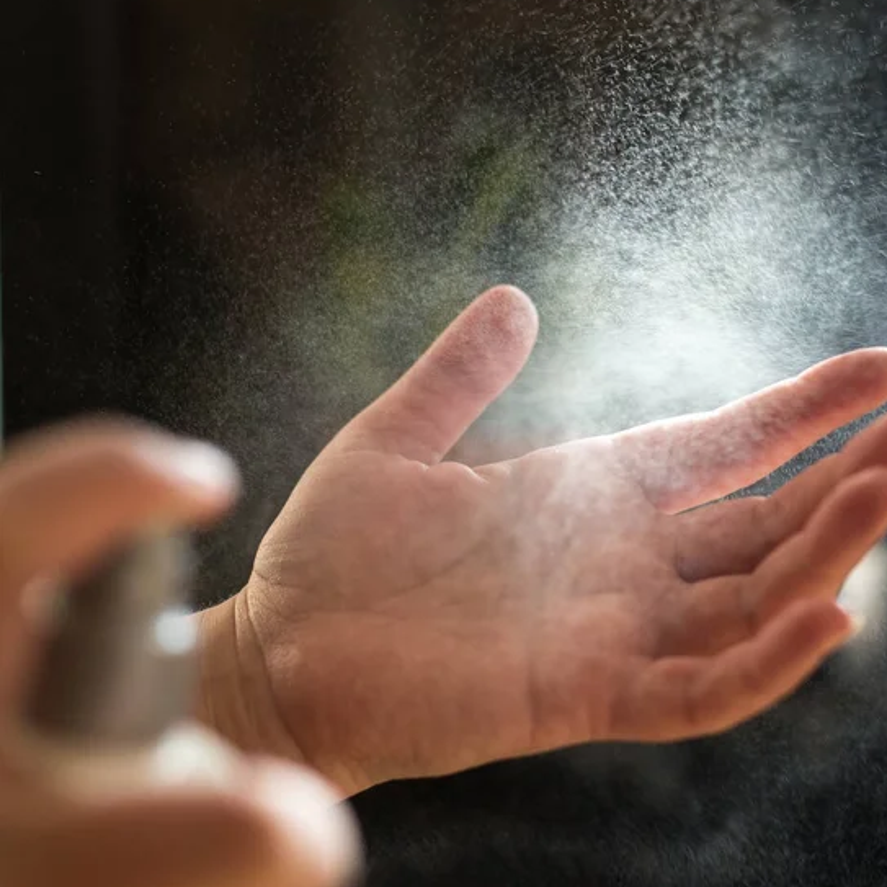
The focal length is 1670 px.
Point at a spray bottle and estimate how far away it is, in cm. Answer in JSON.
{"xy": [123, 680], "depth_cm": 27.0}
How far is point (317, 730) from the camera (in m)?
0.40
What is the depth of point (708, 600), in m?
0.37
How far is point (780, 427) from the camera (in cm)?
39.6
